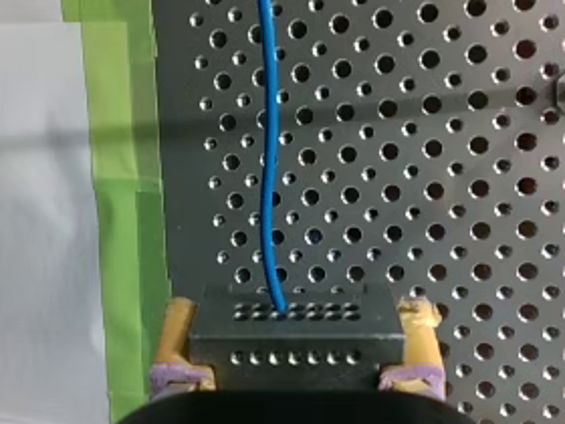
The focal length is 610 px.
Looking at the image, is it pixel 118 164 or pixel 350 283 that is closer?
pixel 350 283

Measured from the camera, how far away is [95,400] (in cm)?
36.1

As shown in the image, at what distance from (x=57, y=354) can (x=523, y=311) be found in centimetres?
26.4

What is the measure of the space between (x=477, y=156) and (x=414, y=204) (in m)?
0.04

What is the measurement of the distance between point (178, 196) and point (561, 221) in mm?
187

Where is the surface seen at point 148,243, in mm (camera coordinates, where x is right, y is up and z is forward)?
(-73, -17, 330)

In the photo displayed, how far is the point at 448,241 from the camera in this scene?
288 millimetres

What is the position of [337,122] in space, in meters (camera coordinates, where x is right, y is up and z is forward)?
(0.027, 0.043, 0.292)

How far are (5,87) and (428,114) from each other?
0.746 feet

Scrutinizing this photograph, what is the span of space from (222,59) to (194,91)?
0.86 inches

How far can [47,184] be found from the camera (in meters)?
0.34

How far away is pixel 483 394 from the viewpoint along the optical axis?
296 mm

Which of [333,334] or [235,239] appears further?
[235,239]

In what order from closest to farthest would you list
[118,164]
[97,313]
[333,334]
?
1. [333,334]
2. [118,164]
3. [97,313]

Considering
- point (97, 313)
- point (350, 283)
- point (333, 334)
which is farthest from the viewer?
point (97, 313)

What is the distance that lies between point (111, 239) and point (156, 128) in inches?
2.66

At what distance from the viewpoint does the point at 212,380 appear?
114 mm

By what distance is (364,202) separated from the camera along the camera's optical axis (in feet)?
0.97

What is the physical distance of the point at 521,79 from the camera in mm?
268

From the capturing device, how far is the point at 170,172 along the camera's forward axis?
0.32 meters

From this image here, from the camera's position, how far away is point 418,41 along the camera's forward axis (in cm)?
27.7

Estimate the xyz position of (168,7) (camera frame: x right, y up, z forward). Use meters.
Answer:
(-0.056, 0.101, 0.304)

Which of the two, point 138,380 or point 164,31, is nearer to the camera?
point 164,31
